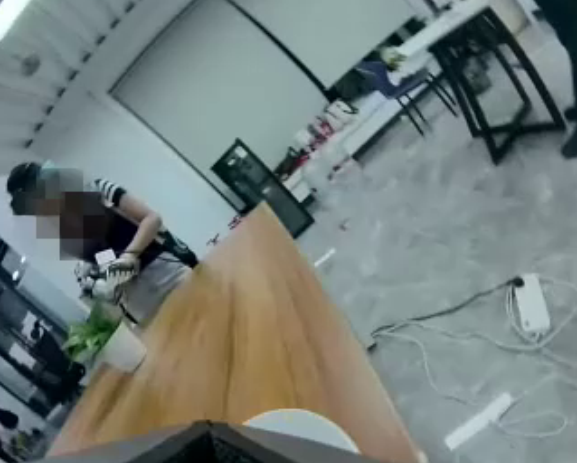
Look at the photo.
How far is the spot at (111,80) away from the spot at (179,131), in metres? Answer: approximately 1.048 metres
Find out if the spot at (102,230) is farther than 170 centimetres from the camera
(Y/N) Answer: N
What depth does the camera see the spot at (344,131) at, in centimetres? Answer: approximately 327.0 centimetres
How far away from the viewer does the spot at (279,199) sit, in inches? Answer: approximately 111.0 inches
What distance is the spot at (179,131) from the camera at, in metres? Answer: approximately 3.210 metres
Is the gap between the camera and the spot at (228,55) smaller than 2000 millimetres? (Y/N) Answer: N
